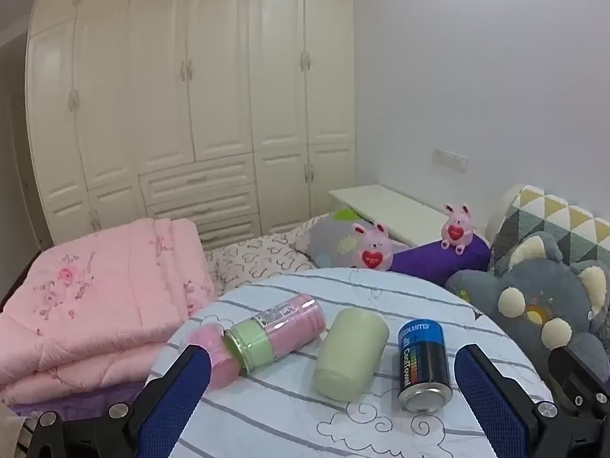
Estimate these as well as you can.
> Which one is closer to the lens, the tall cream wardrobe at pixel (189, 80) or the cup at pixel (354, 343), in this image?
the cup
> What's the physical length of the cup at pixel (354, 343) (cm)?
about 11.8 cm
